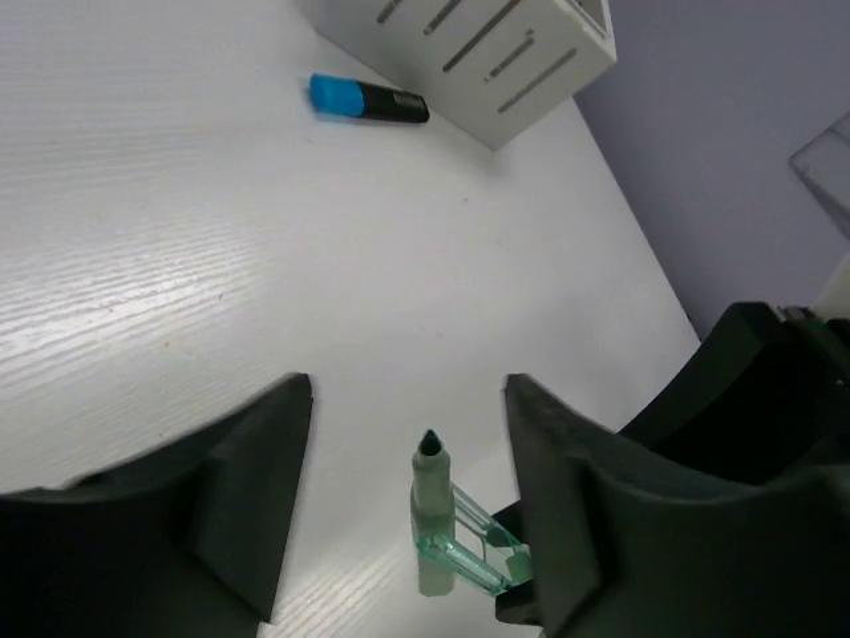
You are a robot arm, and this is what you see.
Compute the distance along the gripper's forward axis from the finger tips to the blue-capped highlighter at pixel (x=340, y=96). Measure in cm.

It's 25.4 centimeters.

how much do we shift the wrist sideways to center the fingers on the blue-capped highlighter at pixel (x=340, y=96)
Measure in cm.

5.2 centimeters left to line up with the blue-capped highlighter at pixel (x=340, y=96).

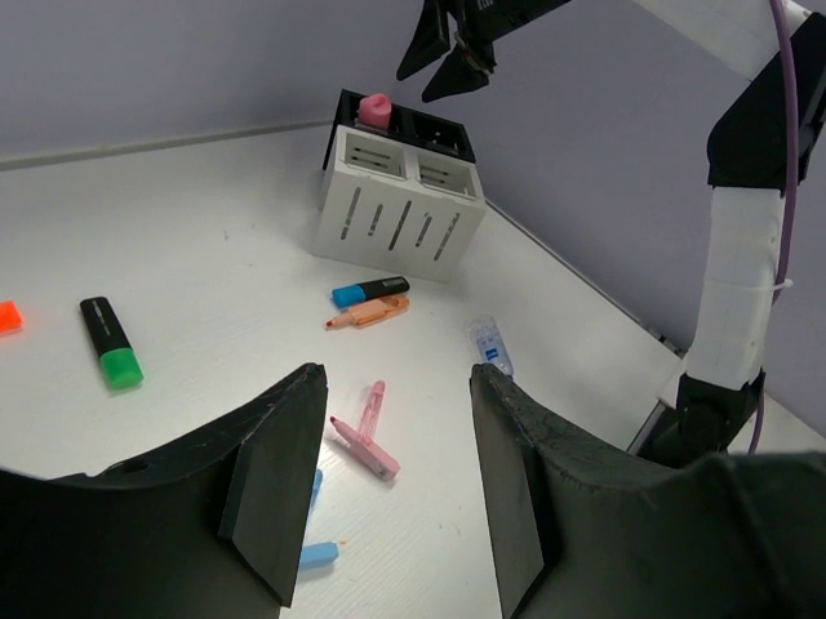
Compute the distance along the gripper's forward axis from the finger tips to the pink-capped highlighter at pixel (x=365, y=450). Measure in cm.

It's 11.2 centimeters.

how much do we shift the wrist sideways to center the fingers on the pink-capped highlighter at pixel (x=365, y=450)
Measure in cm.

4.0 centimeters left to line up with the pink-capped highlighter at pixel (x=365, y=450).

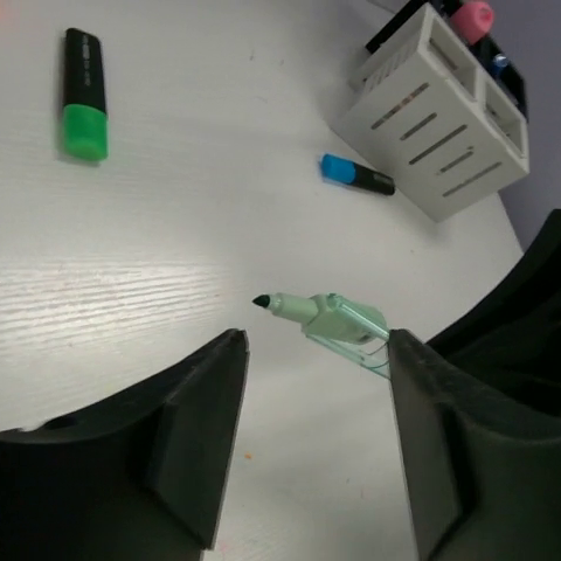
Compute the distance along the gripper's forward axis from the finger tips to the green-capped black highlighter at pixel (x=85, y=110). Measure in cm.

It's 20.1 centimeters.

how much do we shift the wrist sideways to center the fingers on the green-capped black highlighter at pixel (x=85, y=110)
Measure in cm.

15.8 centimeters left to line up with the green-capped black highlighter at pixel (x=85, y=110).

